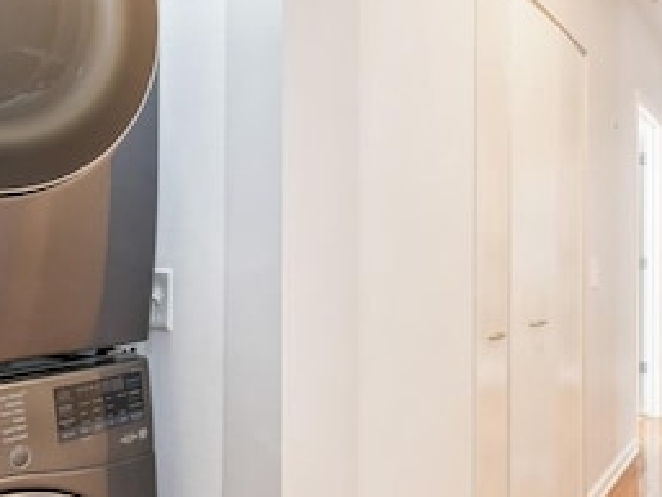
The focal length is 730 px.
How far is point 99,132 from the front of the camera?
1.08 meters

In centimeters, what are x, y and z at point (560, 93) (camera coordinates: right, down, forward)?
(92, -61, 278)

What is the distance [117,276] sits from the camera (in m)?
1.13

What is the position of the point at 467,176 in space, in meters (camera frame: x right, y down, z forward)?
(0.38, -0.20, 1.96)

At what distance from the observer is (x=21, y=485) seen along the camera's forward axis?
978 mm

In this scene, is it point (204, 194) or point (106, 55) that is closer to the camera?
point (106, 55)

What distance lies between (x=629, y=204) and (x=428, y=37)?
2.68 meters

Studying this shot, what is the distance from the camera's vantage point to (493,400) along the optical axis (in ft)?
7.02

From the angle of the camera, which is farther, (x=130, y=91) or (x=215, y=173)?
(x=215, y=173)

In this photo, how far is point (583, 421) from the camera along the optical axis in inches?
122

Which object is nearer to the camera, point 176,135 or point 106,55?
point 106,55

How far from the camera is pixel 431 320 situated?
1786mm

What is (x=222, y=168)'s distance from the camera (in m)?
1.33

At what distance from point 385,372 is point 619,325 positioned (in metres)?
2.63

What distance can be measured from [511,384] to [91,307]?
159 cm

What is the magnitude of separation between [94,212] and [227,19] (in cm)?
46

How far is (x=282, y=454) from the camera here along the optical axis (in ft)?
4.15

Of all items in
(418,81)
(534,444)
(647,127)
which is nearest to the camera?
(418,81)

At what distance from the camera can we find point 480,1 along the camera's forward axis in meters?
2.04

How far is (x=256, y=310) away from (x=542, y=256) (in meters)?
1.58

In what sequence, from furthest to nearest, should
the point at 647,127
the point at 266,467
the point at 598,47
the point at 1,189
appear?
the point at 647,127, the point at 598,47, the point at 266,467, the point at 1,189

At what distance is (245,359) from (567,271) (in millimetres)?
1942

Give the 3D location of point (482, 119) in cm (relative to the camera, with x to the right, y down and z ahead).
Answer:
(45, -37, 205)
